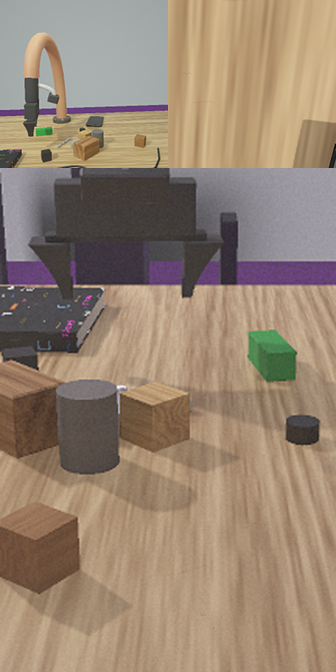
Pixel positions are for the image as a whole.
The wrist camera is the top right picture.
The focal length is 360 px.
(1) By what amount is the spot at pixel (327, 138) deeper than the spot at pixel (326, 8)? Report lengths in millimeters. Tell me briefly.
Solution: Approximately 25 mm.
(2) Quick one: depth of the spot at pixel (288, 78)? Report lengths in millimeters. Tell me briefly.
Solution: Roughly 164 mm from the viewpoint.
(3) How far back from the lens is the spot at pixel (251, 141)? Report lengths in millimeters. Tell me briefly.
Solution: It's 176 mm away.
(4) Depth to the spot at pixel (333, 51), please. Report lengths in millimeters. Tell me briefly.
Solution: Maybe 160 mm.
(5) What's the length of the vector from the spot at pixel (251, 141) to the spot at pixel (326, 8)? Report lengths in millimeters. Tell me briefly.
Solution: Around 72 mm, point to point.
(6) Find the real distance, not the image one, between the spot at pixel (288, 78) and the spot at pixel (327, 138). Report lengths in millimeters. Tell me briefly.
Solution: I'd say 37 mm.
